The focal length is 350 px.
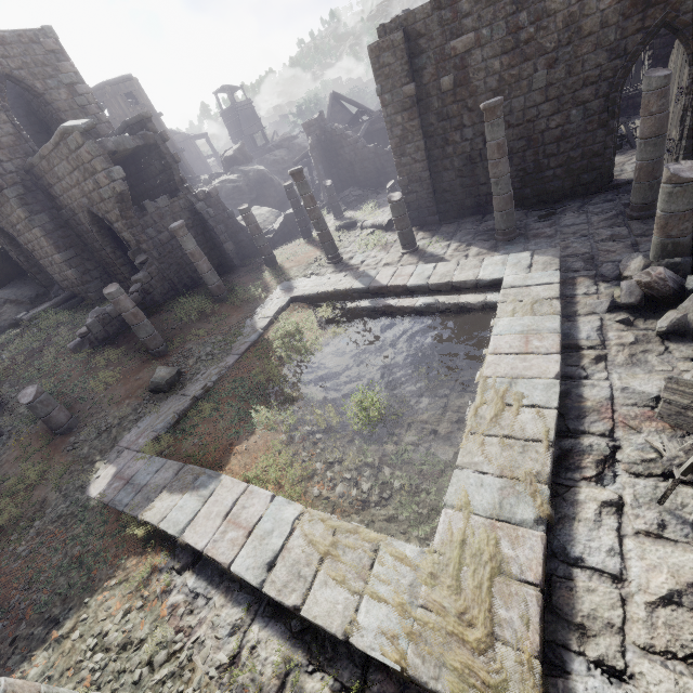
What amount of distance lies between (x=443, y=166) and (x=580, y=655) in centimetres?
1434

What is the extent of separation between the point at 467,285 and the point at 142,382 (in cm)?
1031

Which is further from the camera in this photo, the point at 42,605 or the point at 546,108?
the point at 546,108

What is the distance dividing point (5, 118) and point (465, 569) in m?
22.0

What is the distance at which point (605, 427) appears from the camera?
17.1 feet

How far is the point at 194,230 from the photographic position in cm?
1614

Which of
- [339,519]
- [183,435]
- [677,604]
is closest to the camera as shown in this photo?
[677,604]

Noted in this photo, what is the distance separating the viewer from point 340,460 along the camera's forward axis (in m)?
6.74

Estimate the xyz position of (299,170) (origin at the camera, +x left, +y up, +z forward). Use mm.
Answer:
(1756, 6558, 12914)

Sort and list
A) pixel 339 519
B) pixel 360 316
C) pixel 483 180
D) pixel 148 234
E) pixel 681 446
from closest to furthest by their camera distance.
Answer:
pixel 681 446 → pixel 339 519 → pixel 360 316 → pixel 483 180 → pixel 148 234

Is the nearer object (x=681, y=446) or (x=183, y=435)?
(x=681, y=446)

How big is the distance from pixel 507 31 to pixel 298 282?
1028cm

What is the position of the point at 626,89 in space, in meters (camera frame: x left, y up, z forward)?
(-13.64, 12.54, 16.89)

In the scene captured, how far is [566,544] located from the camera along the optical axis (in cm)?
429

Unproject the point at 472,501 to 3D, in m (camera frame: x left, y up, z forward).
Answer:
(-1.73, -2.13, 4.76)

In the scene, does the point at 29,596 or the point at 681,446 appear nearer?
the point at 681,446

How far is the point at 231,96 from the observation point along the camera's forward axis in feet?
154

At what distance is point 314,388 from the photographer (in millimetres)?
8969

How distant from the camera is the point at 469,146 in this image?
12.7 m

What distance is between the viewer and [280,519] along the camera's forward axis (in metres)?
5.51

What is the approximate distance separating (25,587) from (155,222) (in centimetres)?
1291

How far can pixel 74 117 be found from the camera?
1609 cm

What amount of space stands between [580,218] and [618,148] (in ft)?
20.7
